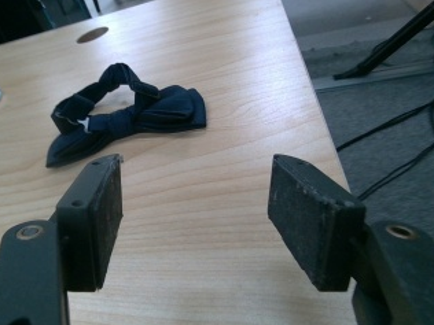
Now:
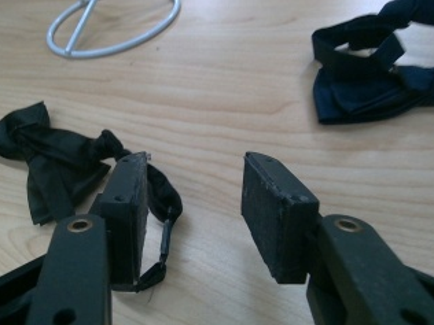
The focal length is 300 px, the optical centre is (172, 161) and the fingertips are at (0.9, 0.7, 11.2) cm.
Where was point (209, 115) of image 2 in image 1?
out of view
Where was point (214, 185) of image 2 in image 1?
out of view
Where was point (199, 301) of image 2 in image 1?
out of view
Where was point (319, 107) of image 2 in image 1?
[48, 157]
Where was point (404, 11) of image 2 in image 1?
[107, 79]
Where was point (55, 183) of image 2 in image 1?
out of view
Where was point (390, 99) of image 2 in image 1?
[80, 141]
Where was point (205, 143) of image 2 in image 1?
out of view
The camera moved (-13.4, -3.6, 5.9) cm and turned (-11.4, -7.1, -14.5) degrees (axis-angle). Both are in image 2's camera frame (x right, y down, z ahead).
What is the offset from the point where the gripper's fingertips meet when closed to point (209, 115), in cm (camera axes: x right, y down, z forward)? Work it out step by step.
Match in image 1: out of view, so can't triangulate
Depth ≈ 18.5 cm
Right of the camera = (x - centre x) * depth / focal length = (209 - 172) * 18.5 / 300 = 2.3 cm
Down from the camera = (y - centre y) * depth / focal length = (115 - 161) * 18.5 / 300 = -2.8 cm
Offset = (right, down, depth) - fingertips = (2.3, -2.8, 18.5) - (0.9, 0.7, 11.2) = (1.4, -3.5, 7.3) cm
Would the fingertips close on that exact spot? no
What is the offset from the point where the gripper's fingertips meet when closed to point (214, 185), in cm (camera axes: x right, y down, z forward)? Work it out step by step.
Match in image 1: out of view, so can't triangulate
Depth ≈ 15.3 cm
Right of the camera = (x - centre x) * depth / focal length = (214 - 172) * 15.3 / 300 = 2.1 cm
Down from the camera = (y - centre y) * depth / focal length = (185 - 161) * 15.3 / 300 = 1.2 cm
Offset = (right, down, depth) - fingertips = (2.1, 1.2, 15.3) - (0.9, 0.7, 11.2) = (1.2, 0.5, 4.1) cm
Would the fingertips close on that exact spot? no
